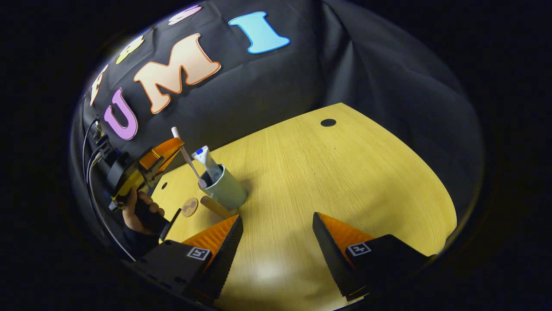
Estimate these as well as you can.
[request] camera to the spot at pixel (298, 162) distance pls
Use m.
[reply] The depth is 0.353 metres.
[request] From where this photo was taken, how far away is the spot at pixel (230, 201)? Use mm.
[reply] Around 283 millimetres.
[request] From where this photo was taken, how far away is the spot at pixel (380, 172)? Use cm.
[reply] Close to 23.2 centimetres.
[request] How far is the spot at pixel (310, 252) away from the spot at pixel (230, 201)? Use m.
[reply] Roughly 0.201 metres in a straight line.
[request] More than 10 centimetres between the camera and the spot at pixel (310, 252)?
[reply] yes
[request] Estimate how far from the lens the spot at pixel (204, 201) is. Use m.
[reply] About 0.221 metres.
